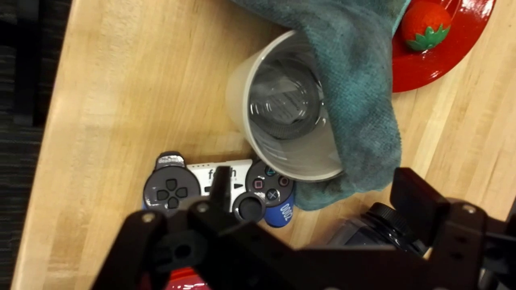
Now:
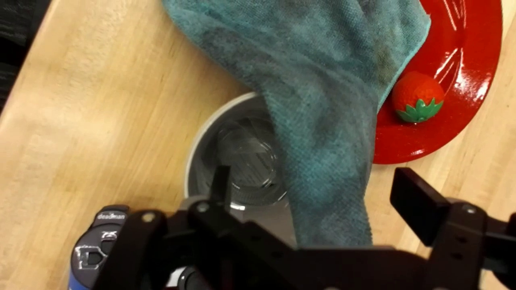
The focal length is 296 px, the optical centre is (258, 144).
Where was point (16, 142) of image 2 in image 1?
[73, 107]
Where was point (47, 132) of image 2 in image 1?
[98, 95]
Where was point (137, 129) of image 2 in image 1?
[174, 84]
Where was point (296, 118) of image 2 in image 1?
[334, 47]
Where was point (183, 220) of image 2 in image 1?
on the gripper
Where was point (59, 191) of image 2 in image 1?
[117, 146]
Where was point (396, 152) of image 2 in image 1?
[408, 79]
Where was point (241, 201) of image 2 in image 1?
[275, 136]
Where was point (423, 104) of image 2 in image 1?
[432, 31]
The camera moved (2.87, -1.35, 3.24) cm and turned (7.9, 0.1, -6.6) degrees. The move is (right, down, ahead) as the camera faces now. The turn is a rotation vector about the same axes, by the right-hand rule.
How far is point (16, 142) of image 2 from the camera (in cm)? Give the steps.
Match in image 1: (73, 107)
Lens distortion: small
Corrected for the turn = (73, 107) rotated by (-7.9, -0.1, 6.6) degrees = (78, 127)
Shift in x = 78 - 16 = 62 px
Pixels from centre = 78 - 258 = -180 px
Depth = (focal length * move right - pixels from centre * move ahead) / shift = (296 * 2.87 - (-180) * 3.24) / 62 = (849.52 - (-583.2)) / 62 = 1432.72 / 62 = 23.1 cm
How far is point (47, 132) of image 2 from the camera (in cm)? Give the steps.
Match in image 1: (98, 95)
Lens distortion: small
Corrected for the turn = (98, 95) rotated by (-7.9, -0.1, 6.6) degrees = (104, 118)
Shift in x = 104 - 47 = 57 px
Pixels from centre = 104 - 258 = -154 px
Depth = (focal length * move right - pixels from centre * move ahead) / shift = (296 * 2.87 - (-154) * 3.24) / 57 = (849.52 - (-498.96)) / 57 = 1348.48 / 57 = 23.7 cm
